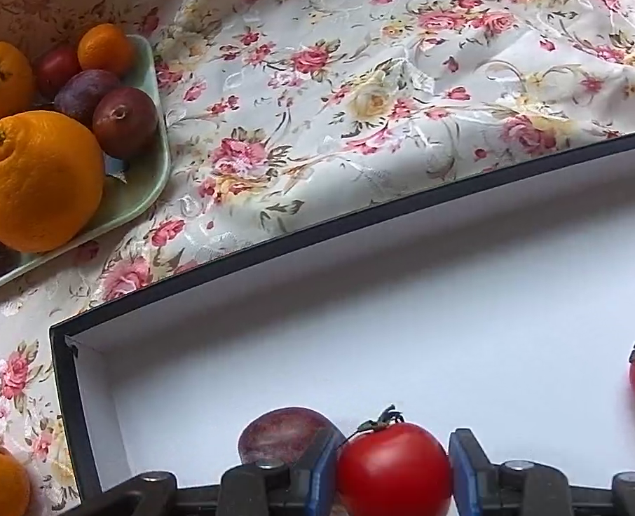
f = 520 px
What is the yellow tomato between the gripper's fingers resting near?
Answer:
That tomato is red, not yellow; it's near a dark purple fruit.
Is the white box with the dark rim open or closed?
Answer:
The box is open at the top.
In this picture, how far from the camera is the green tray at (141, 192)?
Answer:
259 millimeters
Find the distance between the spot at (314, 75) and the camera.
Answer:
281 millimeters
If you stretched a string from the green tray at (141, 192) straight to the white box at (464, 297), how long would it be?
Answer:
167 millimeters
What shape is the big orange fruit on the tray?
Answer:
Round, like a ball
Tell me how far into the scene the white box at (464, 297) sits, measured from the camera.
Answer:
212 millimeters
